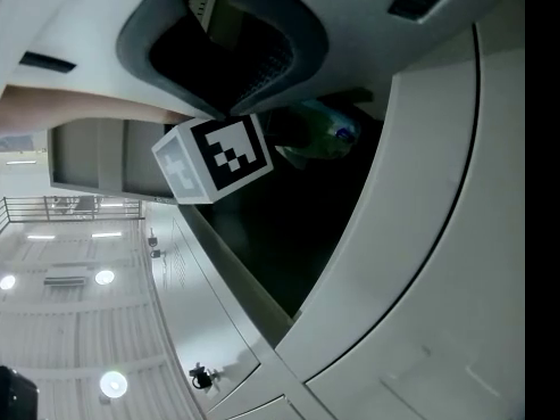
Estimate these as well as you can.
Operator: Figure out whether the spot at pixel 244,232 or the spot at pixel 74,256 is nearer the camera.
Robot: the spot at pixel 244,232
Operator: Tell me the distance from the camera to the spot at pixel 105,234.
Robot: 4.136 metres
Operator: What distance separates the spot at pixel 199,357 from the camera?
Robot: 0.237 metres
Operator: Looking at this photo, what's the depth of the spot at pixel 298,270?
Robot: 0.187 metres
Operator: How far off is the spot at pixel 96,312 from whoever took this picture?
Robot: 2.554 metres
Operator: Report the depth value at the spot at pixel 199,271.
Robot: 0.205 metres
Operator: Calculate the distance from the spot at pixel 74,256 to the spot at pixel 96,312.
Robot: 1.963 metres
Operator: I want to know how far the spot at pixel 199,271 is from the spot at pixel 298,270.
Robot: 0.121 metres
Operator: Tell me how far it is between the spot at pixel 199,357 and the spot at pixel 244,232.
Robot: 0.241 metres
